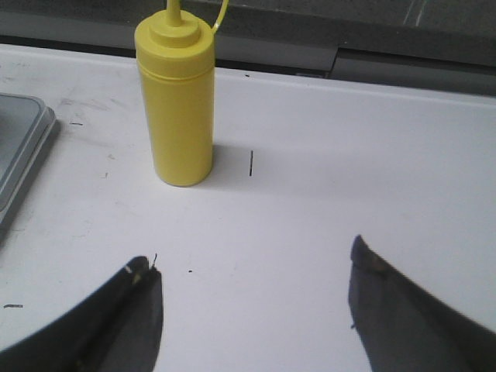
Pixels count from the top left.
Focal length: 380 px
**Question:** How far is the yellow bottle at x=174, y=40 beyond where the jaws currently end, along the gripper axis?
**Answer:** 0.20 m.

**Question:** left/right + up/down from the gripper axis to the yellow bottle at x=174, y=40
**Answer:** Left: 0.06 m / up: 0.07 m.

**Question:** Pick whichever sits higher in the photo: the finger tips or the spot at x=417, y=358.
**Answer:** The finger tips.

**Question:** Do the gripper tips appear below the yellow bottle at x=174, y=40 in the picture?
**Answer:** Yes.

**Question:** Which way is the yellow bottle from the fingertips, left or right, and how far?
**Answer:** Left: 0.06 m.

